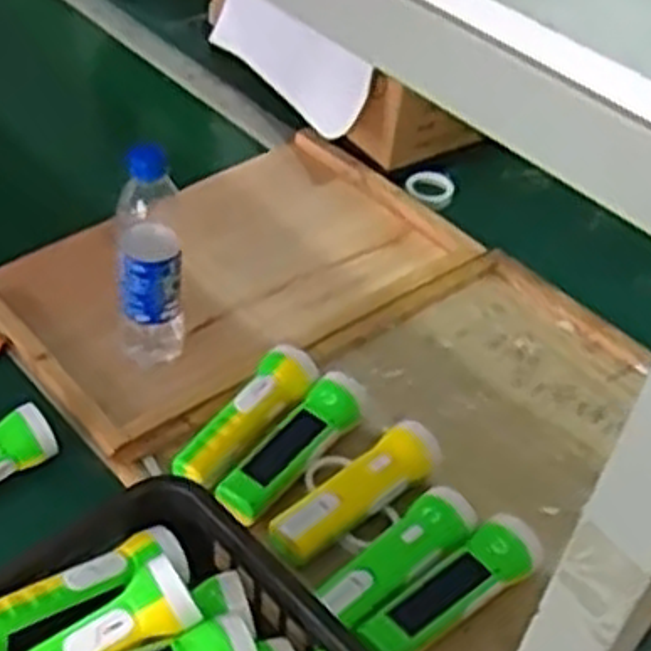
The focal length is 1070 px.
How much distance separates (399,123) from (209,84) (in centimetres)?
33.4

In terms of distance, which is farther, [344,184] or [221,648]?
[344,184]

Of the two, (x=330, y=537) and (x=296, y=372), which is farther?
(x=296, y=372)

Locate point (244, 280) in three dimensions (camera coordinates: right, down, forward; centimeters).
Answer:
(-8.5, -4.6, 112.8)

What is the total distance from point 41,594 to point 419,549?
0.309 m

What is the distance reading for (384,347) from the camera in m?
1.095

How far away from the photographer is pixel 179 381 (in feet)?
3.432

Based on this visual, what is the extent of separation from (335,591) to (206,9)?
99.6cm

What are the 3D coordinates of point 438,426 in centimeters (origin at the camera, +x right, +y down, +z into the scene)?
(10.8, 9.9, 105.9)

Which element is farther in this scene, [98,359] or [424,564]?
[98,359]

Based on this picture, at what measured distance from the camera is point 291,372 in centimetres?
97.2

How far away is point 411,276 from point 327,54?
0.870 feet

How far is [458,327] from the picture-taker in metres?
1.122

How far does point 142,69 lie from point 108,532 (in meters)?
1.135

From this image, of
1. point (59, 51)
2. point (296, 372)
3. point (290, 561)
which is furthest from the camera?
point (59, 51)

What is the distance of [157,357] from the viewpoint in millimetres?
1045

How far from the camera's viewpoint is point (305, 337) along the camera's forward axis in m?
1.099

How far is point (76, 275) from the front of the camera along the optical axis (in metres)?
1.112

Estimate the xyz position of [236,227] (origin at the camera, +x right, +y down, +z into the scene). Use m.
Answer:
(-0.099, -0.105, 1.186)

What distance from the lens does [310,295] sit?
1.138 m

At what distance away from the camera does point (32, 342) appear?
1.060 m

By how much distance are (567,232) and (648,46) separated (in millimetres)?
877

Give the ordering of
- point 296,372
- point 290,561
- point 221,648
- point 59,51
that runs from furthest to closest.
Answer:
point 59,51 → point 296,372 → point 290,561 → point 221,648
